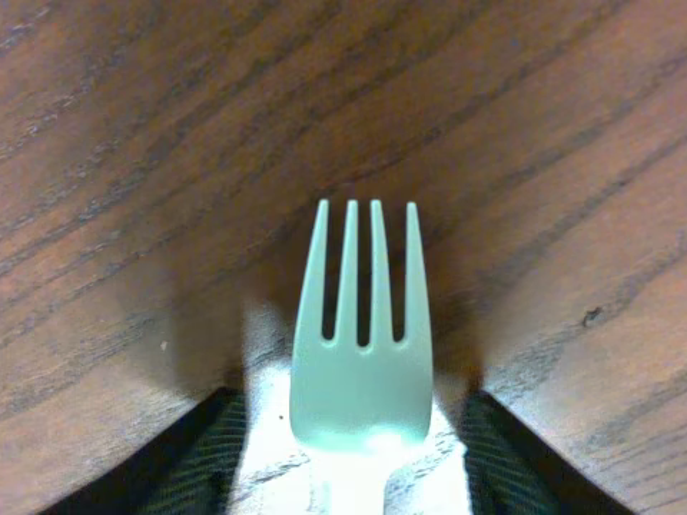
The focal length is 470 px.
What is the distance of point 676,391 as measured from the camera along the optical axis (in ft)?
0.31

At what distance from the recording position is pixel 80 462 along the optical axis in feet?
0.35

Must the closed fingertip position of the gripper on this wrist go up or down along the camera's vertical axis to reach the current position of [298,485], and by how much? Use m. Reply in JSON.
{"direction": "down", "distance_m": 0.018}

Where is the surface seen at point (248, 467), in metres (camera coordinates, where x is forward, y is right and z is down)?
(0.105, -0.021, 0.047)

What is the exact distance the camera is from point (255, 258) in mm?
89

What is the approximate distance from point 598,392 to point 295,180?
7.5cm

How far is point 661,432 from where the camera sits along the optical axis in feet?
0.32

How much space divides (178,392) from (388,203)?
6.0cm

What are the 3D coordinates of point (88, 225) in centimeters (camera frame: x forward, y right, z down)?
(8.8, -4.8, -0.6)

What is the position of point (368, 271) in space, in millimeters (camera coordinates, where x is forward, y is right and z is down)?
(86, 5, 2)

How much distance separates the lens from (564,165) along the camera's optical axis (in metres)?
0.08

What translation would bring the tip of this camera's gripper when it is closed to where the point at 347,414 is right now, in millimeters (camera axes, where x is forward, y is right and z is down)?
(-13, -1, -7)

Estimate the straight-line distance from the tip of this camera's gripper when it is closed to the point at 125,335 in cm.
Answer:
5.0

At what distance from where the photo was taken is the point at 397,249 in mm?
86

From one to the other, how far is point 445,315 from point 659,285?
4.1cm

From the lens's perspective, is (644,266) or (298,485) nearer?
(644,266)

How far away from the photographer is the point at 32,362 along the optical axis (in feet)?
0.32

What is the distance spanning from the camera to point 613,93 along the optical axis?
7.7 cm

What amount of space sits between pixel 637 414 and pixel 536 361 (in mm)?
26

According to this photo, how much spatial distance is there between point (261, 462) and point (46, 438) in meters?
0.05

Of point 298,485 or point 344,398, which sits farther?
point 298,485

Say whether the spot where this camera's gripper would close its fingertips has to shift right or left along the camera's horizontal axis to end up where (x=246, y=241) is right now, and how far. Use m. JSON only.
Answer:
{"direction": "left", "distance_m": 0.019}

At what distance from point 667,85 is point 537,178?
0.03m

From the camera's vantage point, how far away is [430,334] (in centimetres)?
8.5
